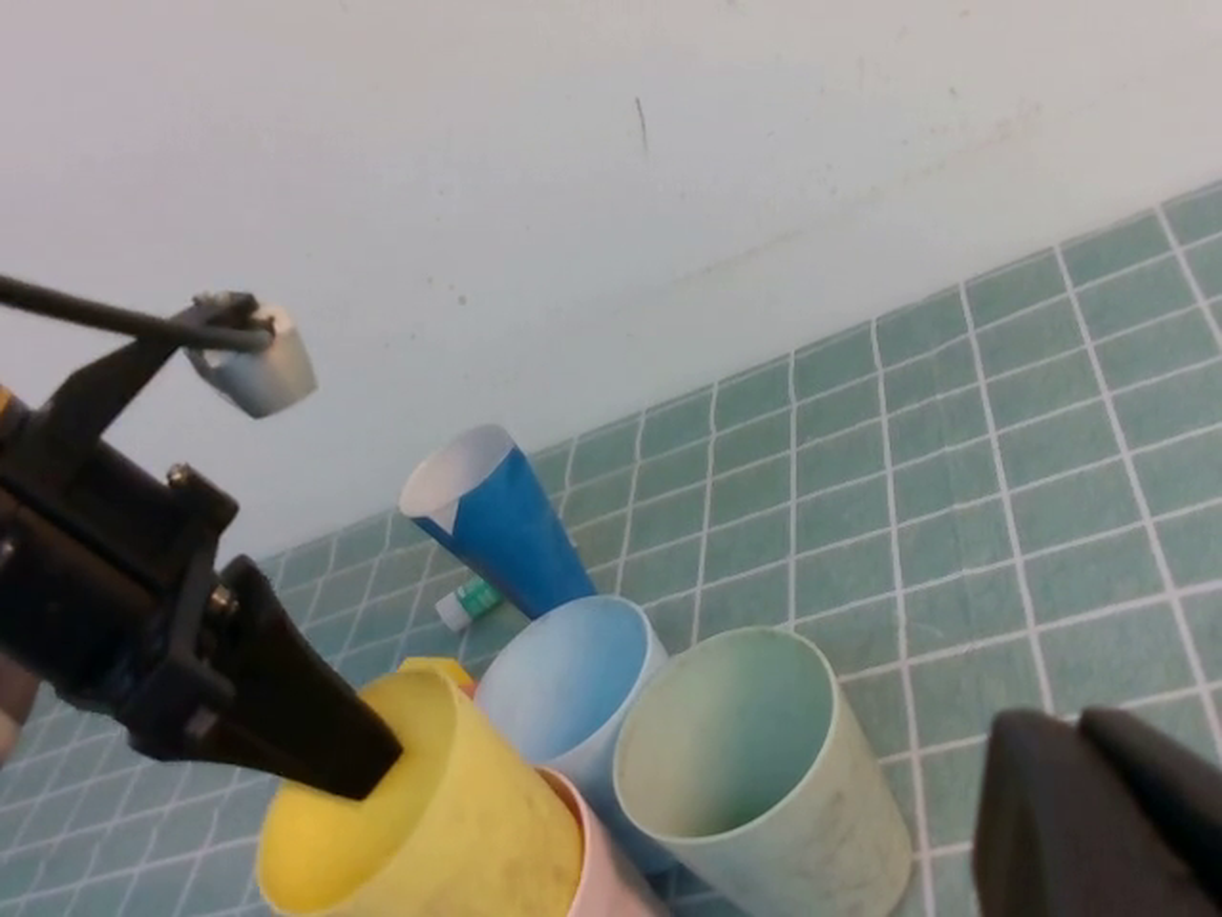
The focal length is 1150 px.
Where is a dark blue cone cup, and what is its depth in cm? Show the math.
Position in the image: (506, 526)
Edge pixels: (463, 560), (549, 497)
Apparent size = sqrt((549 - 463)^2 + (560 - 497)^2) = 107 px
Physical size: about 4.7 cm
Depth = focal length * physical size / apparent size = 1150 * 4.7 / 107 = 50.5 cm
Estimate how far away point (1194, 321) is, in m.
0.526
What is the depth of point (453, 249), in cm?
67.6
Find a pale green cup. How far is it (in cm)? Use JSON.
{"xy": [755, 767], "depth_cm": 42.3}
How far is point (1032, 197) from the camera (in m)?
0.607
